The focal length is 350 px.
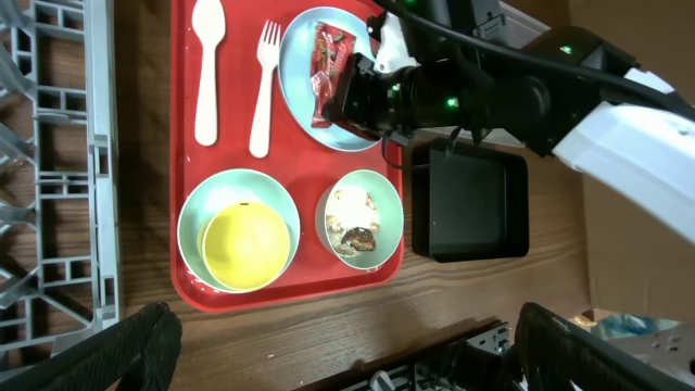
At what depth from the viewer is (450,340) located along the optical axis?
0.559 metres

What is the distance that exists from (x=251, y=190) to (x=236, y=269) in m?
0.088

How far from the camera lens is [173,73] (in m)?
0.349

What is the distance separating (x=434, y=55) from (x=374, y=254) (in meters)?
0.257

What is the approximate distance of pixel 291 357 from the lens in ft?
1.342

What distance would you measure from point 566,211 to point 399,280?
20.35 inches

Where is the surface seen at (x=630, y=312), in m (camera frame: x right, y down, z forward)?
(0.625, 0.256, 0.771)

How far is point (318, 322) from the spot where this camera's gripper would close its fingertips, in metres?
0.359

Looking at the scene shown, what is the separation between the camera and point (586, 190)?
83.7cm

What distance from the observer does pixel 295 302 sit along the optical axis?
0.416 metres

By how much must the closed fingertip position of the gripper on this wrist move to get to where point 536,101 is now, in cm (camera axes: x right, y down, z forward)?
(11.7, -9.2, 11.9)

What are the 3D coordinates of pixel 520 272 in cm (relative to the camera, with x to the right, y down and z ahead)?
(33.4, 14.6, 67.8)

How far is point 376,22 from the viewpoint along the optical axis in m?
0.371

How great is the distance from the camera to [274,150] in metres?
0.409

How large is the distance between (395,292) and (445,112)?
0.300 meters

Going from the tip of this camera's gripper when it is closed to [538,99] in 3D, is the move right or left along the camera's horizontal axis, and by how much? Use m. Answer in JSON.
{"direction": "right", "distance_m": 0.117}

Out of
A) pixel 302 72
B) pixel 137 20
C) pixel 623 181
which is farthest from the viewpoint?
pixel 302 72

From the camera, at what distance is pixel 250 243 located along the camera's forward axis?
0.309 metres

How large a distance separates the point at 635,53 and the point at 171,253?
960 mm

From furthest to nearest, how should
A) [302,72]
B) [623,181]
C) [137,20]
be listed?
[302,72]
[137,20]
[623,181]

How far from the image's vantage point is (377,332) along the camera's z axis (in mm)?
480

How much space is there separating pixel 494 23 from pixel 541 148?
98mm

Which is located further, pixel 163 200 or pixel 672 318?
pixel 672 318

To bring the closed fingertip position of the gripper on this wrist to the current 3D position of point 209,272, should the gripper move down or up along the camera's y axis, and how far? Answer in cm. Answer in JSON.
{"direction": "down", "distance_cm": 3.2}

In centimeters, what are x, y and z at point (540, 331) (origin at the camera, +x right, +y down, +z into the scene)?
(4.6, 3.2, 8.3)

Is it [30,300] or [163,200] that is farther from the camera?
[163,200]

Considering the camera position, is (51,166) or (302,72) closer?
(51,166)
